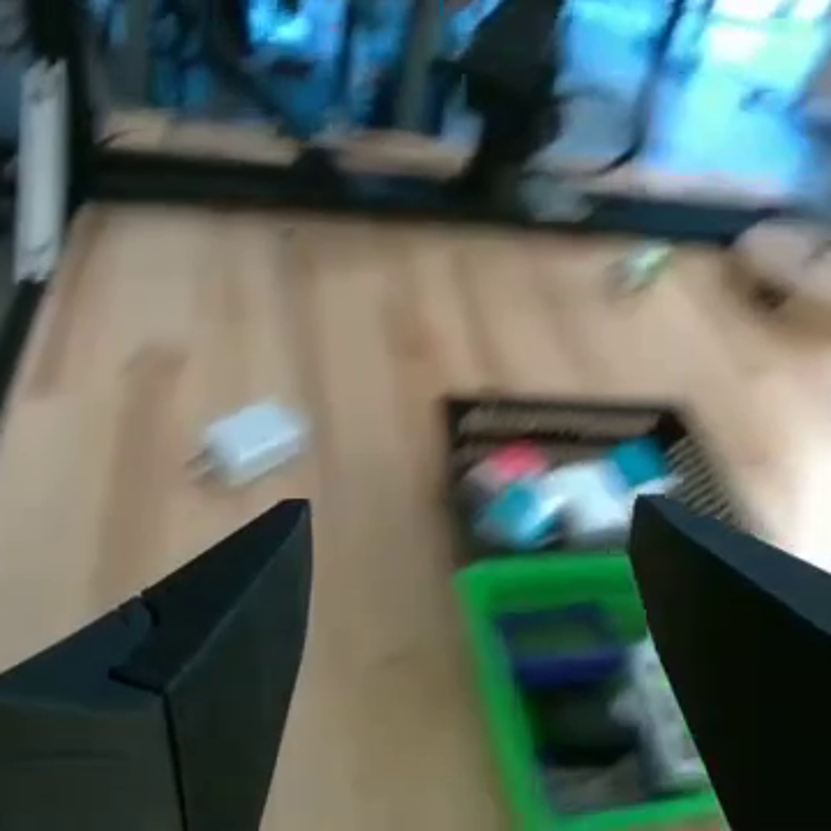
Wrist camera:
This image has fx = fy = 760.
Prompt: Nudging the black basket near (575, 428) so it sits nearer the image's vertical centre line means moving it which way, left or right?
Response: left

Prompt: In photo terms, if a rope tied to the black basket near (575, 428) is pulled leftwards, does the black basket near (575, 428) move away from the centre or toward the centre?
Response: toward the centre

